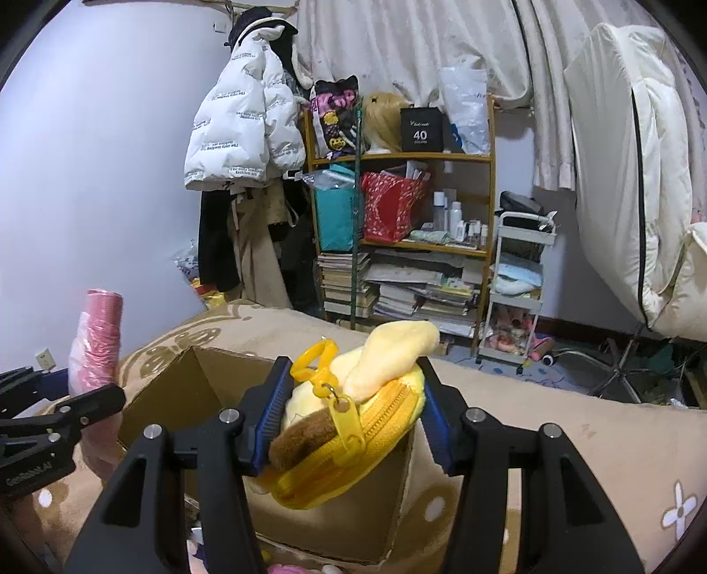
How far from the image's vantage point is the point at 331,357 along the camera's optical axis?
0.364 ft

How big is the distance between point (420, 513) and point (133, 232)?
1327 mm

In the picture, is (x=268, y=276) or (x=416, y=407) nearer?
(x=416, y=407)

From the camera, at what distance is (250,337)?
47.0 centimetres

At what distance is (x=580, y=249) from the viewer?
819 millimetres

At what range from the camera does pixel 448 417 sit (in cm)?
7.5

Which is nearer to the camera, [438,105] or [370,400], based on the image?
[370,400]

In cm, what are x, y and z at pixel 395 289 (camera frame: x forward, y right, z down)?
(105.2, 16.6, -1.4)

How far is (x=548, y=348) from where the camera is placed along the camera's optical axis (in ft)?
2.965

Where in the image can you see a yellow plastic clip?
(315, 359)

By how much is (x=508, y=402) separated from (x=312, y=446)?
1.085 feet

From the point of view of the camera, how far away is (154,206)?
0.948 meters

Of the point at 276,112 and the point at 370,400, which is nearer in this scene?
the point at 370,400

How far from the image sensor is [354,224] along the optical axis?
949 millimetres

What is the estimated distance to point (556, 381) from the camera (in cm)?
75.8

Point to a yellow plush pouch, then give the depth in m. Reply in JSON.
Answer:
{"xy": [349, 446], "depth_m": 0.072}

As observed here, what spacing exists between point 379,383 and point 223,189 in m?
1.002

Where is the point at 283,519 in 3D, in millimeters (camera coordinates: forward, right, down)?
(185, -65, 213)

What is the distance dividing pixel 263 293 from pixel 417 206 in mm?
748
